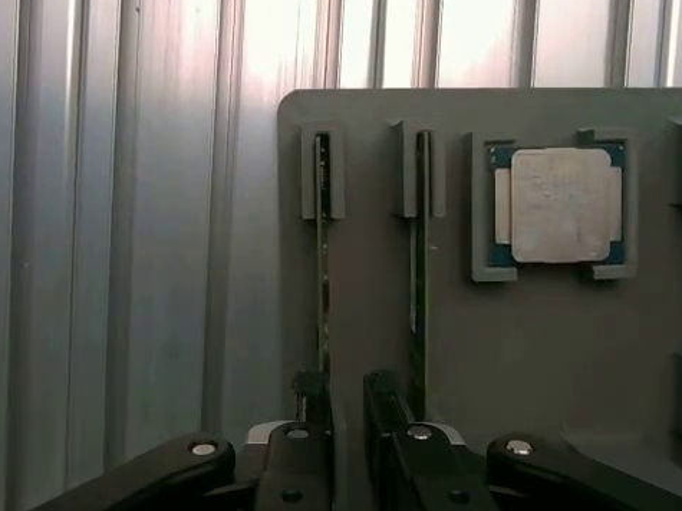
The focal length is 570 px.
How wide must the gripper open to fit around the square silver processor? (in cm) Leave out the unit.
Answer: 4.8
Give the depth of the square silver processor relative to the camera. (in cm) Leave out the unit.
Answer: 21.2
